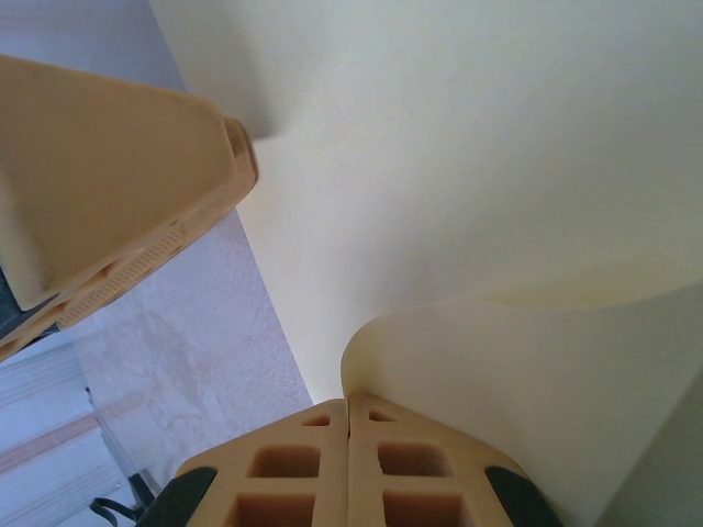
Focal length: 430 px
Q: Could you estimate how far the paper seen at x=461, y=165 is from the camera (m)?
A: Its depth is about 0.058 m.
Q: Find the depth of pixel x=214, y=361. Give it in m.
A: 0.156 m, roughly.
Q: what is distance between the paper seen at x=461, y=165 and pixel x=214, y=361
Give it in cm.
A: I'd say 12.7 cm.
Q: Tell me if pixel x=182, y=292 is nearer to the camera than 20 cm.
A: yes
